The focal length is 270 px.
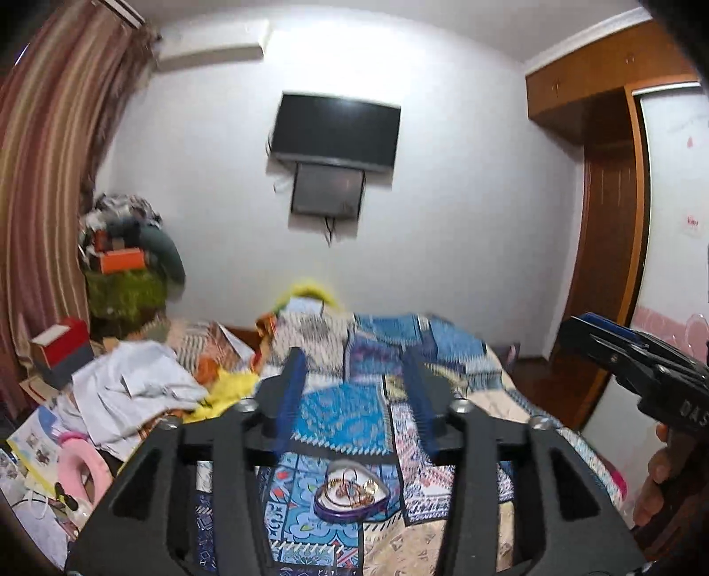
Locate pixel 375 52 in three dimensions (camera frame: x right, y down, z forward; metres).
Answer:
(0.140, -1.590, 1.345)

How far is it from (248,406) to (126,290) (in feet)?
5.20

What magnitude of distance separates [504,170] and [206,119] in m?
2.08

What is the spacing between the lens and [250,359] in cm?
100.3

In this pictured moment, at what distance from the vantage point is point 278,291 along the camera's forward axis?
1674 mm

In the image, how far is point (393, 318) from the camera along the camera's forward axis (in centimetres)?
111.6

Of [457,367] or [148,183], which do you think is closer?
[457,367]

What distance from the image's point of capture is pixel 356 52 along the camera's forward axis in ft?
4.38

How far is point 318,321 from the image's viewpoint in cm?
84.9

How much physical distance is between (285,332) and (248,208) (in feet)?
3.45

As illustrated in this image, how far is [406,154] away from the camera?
1.55 metres

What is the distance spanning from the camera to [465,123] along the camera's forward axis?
1526 millimetres

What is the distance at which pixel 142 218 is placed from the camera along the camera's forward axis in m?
1.22

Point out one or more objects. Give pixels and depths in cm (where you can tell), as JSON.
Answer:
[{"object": "patterned bedspread", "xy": [410, 549]}, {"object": "heart-shaped purple box", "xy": [352, 496], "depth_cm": 28.5}]

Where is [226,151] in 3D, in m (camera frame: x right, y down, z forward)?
(-0.809, -0.846, 1.425)

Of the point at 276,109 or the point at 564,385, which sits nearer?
the point at 276,109

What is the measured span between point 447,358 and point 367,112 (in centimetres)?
141.3
